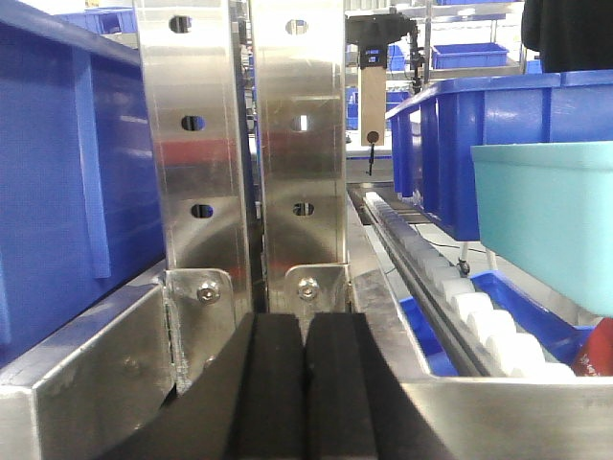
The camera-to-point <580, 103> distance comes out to 0.465 meters.
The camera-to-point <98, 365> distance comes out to 0.200 meters.
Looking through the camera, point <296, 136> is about 0.246 meters away.
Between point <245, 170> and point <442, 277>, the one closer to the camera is point <245, 170>.
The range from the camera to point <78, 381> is 0.184 meters.
